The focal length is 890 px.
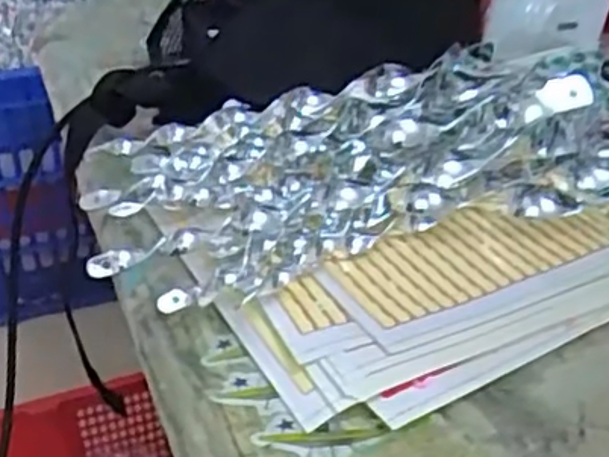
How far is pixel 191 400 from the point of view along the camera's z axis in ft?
1.33

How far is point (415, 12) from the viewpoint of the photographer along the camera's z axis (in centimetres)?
76.4

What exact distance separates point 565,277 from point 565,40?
0.30m

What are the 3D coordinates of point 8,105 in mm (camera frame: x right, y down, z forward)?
(-395, -164, 1200)

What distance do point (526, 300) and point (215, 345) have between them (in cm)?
15.7

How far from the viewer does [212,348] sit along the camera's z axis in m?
0.43

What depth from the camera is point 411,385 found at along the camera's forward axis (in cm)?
40.6

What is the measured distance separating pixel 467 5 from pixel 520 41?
0.09 m

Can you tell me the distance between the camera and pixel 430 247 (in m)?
0.49

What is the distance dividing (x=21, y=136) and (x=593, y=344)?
96.2cm

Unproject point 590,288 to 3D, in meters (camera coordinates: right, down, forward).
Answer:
(0.148, 0.031, 0.462)

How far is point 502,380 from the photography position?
0.42 meters

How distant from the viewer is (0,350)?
8.731 feet

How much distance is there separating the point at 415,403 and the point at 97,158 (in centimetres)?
25.6

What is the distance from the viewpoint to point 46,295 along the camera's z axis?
143.2 cm

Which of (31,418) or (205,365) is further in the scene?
(31,418)

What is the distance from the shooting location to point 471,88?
1.883 ft

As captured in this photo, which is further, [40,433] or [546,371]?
[40,433]

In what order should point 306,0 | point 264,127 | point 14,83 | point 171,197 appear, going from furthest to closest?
point 14,83 > point 306,0 > point 264,127 > point 171,197

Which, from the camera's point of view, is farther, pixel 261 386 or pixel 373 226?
pixel 373 226

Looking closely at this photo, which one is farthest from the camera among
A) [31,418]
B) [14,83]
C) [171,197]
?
[14,83]

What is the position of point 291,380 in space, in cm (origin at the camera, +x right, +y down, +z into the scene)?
(-0.6, 7.1, 41.2)

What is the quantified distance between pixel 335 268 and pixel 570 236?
0.438 feet
